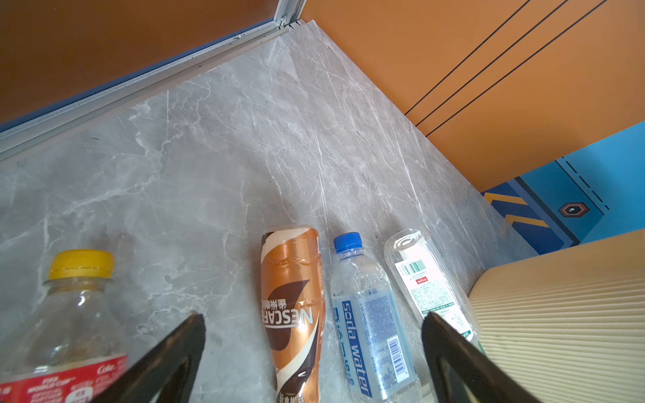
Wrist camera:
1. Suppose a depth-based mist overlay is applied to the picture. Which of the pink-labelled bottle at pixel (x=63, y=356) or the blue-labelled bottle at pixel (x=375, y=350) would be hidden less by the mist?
the pink-labelled bottle
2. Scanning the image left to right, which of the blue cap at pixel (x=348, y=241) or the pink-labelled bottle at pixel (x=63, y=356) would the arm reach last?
the blue cap
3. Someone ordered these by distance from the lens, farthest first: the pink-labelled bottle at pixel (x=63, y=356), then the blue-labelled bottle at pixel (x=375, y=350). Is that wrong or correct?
wrong
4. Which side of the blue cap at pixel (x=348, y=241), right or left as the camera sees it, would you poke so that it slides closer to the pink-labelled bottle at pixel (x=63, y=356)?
right
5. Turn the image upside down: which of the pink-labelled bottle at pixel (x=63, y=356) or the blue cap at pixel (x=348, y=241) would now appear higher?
the pink-labelled bottle
